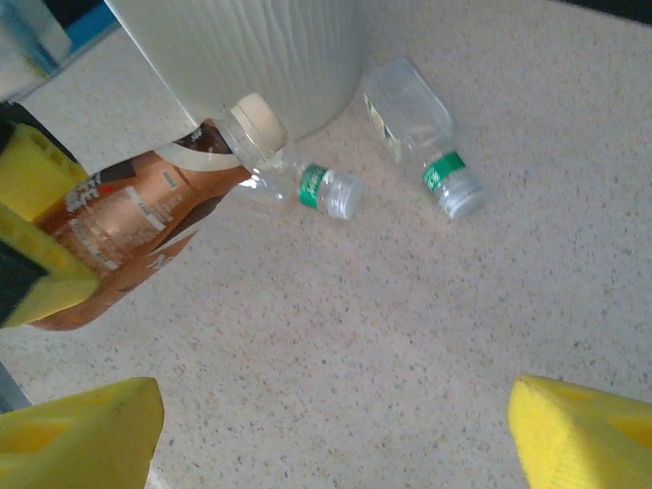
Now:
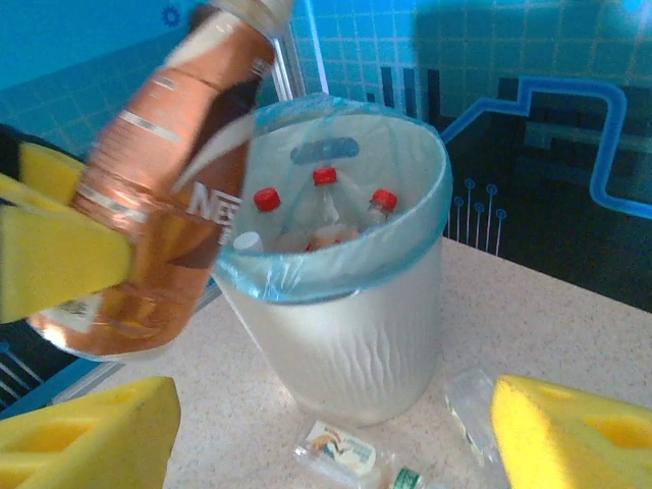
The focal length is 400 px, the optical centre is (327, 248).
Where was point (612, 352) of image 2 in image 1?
[552, 55]
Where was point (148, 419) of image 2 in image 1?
on the gripper
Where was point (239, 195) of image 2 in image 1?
moved
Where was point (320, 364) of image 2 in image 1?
[202, 30]
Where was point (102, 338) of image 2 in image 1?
moved
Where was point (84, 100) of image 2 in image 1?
out of view
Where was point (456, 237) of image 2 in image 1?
out of view
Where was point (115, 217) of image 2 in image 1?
moved
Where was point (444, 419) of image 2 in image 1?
[366, 131]
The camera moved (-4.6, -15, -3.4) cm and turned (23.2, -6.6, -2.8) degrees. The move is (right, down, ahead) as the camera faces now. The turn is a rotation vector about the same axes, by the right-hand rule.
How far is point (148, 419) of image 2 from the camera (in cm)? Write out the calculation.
Match in image 1: it moves with the camera, so can't triangulate
Depth ≈ 7.8 cm
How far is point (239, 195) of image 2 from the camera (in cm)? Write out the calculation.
Match in image 1: it moved, so can't triangulate
Depth ≈ 16.3 cm
